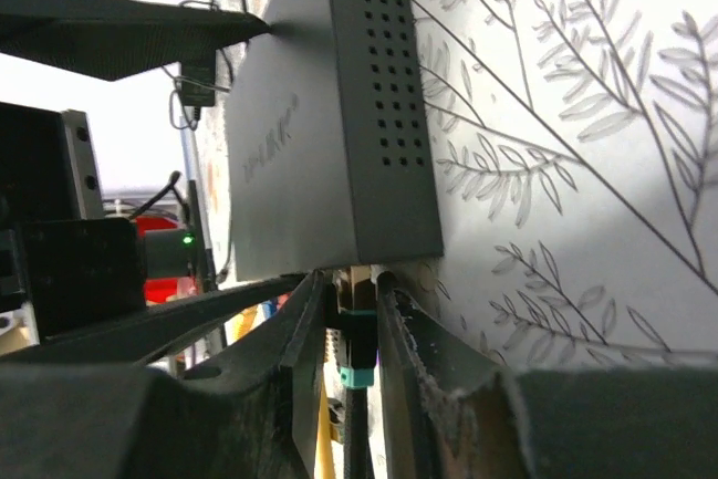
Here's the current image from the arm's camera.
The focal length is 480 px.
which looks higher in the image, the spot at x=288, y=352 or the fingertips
the fingertips
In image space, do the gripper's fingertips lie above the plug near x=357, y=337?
yes
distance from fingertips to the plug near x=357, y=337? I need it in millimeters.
20 mm
